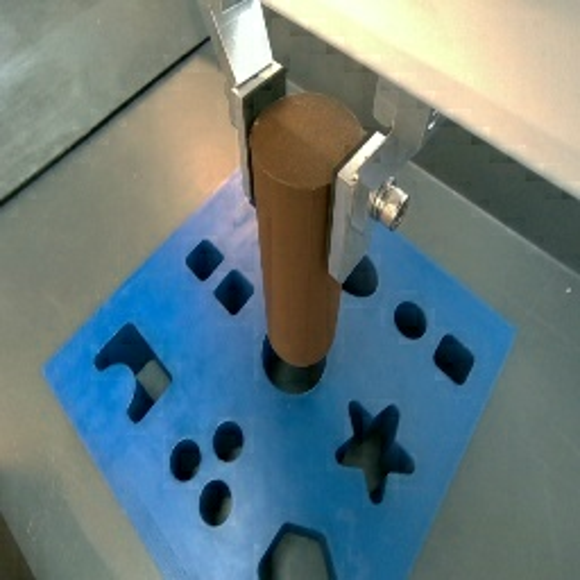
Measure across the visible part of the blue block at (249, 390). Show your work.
True size ~ 24.4 cm
Opposite edges: (92, 319), (449, 481)
Size in pixels = sqrt((449 - 92)**2 + (481 - 319)**2) = 392 px
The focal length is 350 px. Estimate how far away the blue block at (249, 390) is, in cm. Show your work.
Depth = focal length * true size / size in pixels = 350 * 24.4 / 392 = 21.8 cm
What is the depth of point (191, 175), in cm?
37.4
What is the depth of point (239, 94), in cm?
12.4
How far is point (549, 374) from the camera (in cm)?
28.0
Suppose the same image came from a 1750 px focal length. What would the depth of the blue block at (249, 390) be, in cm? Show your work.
Depth = focal length * true size / size in pixels = 1750 * 24.4 / 392 = 108.9 cm
